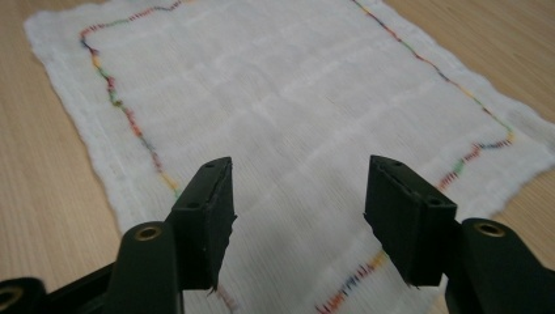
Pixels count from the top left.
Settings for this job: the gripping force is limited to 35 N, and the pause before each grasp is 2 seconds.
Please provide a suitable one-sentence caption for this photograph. An open black gripper is positioned above a white cloth with multicoloured stitching.
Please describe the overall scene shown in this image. A thin white cloth lies spread out on a light wood-grain surface. A line of multicoloured stitching runs inside its edges. Two black gripper jaws, spread apart, extend into the lower part of the view.
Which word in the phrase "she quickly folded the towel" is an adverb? Quickly
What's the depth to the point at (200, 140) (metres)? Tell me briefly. The distance between the lens and the point at (200, 140) is 0.163 m.
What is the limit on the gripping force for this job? The gripping force is limited to 35 N.
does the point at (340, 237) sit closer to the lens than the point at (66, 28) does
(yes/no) Yes
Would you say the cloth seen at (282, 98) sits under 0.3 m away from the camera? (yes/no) Yes
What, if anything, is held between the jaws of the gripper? Nothing
